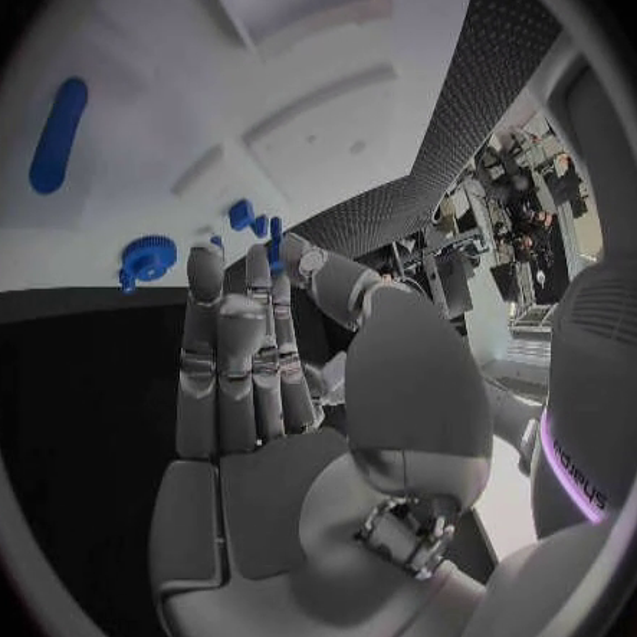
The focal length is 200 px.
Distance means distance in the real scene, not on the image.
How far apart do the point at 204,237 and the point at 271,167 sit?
0.102 metres

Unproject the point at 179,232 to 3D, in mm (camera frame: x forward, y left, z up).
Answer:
(160, 143, 71)

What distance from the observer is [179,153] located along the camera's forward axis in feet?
0.290

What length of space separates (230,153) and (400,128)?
150 millimetres

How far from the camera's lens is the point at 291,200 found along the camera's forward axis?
202mm

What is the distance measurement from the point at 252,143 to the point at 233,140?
0.014 meters

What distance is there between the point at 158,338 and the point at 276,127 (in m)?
0.385

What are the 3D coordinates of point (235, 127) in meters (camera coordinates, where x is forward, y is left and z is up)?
(0.094, 0.054, 0.099)

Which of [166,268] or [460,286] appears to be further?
[460,286]

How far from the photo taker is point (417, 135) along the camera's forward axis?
0.152m

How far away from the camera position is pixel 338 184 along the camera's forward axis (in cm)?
20.5

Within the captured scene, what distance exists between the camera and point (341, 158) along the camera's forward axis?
0.159 m

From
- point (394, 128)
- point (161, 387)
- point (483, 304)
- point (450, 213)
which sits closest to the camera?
point (394, 128)

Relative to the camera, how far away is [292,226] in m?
0.269

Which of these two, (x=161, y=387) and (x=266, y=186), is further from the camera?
(x=161, y=387)

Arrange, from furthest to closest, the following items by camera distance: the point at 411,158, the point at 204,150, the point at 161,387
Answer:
the point at 161,387 → the point at 411,158 → the point at 204,150

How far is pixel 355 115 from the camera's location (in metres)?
0.114

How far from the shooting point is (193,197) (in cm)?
13.0

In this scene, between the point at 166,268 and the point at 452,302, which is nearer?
the point at 166,268

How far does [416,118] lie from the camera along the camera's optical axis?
0.128 meters

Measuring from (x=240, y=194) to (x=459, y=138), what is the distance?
0.877ft

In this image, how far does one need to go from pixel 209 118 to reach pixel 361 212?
0.280m

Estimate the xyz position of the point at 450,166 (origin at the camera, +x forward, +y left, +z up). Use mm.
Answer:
(226, -210, 194)
